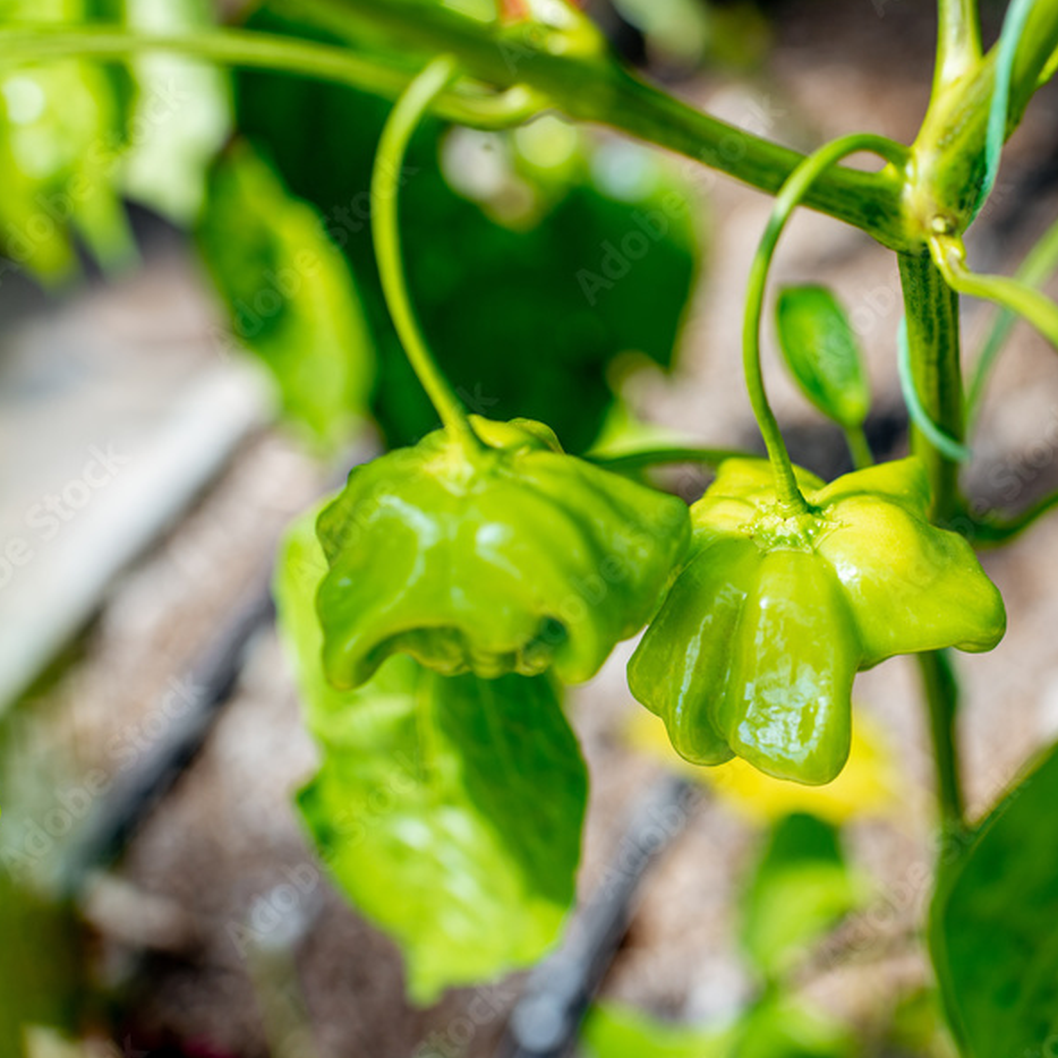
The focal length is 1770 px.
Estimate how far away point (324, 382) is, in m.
0.411
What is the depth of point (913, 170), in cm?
24.4
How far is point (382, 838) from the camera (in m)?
0.309
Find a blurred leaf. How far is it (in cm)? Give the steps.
Position in the image: (437, 797)
Edge pixels: (287, 539), (530, 962)
Span in pixels = sqrt((530 - 287)^2 + (962 - 539)^2) = 488 px
Physical span ≈ 8.2 cm
Distance from the camera = focal length * physical span / span in pixels = 1770 * 8.2 / 488 = 29.7 cm
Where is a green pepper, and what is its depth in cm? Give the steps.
Position in the image: (804, 614)
Edge pixels: (657, 715), (933, 525)
Span in pixels = sqrt((933 - 657)^2 + (715 - 525)^2) = 335 px
Physical span ≈ 4.4 cm
Distance from the camera = focal length * physical span / span in pixels = 1770 * 4.4 / 335 = 23.2 cm
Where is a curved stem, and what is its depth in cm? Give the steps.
Position in the image: (392, 251)
Edge pixels: (414, 79), (460, 444)
Span in pixels = sqrt((460 - 414)^2 + (444 - 79)^2) = 368 px
Physical span ≈ 5.1 cm
Distance from the camera = focal length * physical span / span in pixels = 1770 * 5.1 / 368 = 24.5 cm
